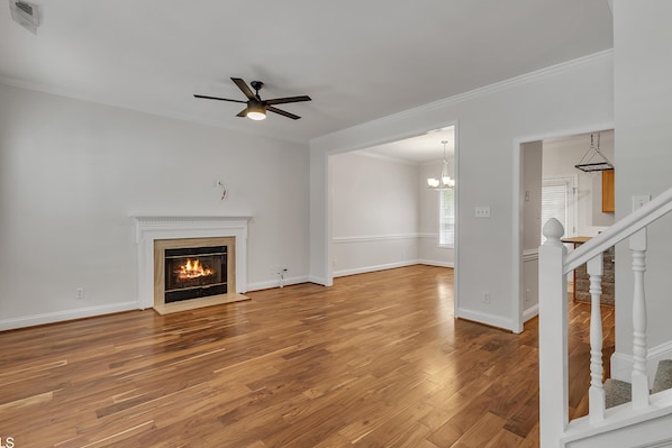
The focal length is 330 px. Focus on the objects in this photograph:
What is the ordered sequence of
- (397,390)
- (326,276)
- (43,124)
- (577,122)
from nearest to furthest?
1. (397,390)
2. (577,122)
3. (43,124)
4. (326,276)

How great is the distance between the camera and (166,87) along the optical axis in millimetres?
3815

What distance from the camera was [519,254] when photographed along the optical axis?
359 centimetres

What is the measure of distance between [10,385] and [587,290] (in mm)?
6589

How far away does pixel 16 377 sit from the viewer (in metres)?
2.63

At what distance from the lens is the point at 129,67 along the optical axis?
3338 mm

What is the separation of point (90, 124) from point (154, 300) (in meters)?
2.44

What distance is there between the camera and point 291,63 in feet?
10.6

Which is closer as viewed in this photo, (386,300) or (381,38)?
(381,38)

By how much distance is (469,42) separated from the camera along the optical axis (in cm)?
285

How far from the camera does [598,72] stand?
303cm

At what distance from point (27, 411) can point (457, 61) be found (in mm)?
4395

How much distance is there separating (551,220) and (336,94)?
3.16 metres

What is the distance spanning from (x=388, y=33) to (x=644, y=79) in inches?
69.8

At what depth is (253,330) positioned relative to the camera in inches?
145

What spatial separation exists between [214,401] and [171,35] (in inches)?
114

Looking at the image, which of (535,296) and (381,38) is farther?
(535,296)

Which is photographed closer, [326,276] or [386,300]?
[386,300]

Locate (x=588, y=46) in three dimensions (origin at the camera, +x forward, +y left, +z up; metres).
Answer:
(2.91, -2.23, 1.57)

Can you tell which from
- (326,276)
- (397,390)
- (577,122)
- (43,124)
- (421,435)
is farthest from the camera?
(326,276)

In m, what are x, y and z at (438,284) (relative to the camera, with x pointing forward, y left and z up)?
(6.15, -1.92, -1.14)

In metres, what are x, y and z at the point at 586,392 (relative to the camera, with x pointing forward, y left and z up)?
(2.33, -1.78, -1.20)

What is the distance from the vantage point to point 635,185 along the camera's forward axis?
210 centimetres
